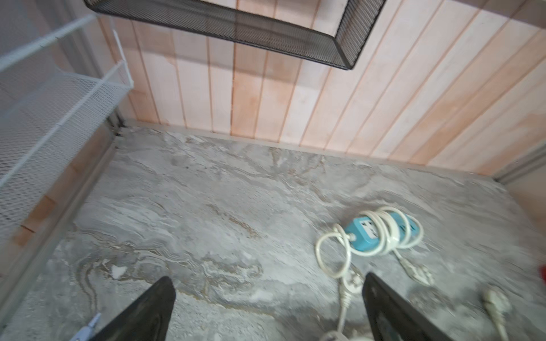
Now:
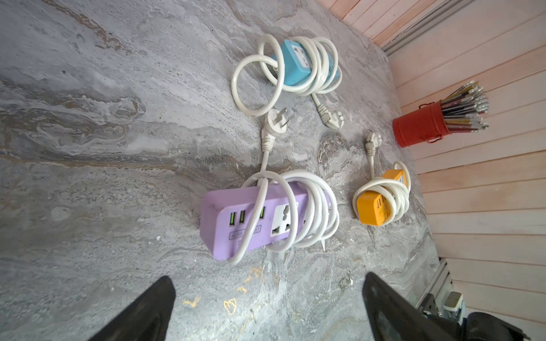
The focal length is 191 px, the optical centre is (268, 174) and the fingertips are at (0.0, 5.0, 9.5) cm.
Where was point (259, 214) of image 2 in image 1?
out of view
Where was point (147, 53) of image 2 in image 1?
[268, 236]
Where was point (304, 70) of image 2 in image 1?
[371, 241]
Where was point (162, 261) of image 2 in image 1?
out of view
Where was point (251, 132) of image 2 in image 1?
[331, 287]
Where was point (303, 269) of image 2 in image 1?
out of view
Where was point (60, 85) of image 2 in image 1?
[230, 261]
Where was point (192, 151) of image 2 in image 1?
[286, 302]
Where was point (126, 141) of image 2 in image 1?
[251, 293]
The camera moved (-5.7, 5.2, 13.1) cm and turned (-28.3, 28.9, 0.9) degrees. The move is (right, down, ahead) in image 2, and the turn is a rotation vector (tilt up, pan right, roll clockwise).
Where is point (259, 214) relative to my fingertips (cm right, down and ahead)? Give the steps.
Same point in image 1: out of view, so can't triangulate
Depth ≈ 16.2 cm
Right of the camera ≈ -0.7 cm
Down from the camera ≈ 3.2 cm
Offset = (right, down, depth) − fingertips = (-0.7, 3.2, 16.2) − (0.0, 5.0, 9.5) = (-0.7, -1.8, 6.7) cm
Is that point where the fingertips would close? no
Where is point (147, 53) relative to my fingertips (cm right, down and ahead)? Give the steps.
Same point in image 1: (268, 236)
Lens distortion: small, but non-square pixels can throw off triangulation
Depth ≈ 20.1 cm
Right of the camera ≈ -12.7 cm
Down from the camera ≈ -12.0 cm
Offset = (right, down, depth) − fingertips = (-12.7, -12.0, 20.1) − (0.0, 5.0, 9.5) = (-12.7, -17.0, 10.6) cm
Is that point where the fingertips would close? no
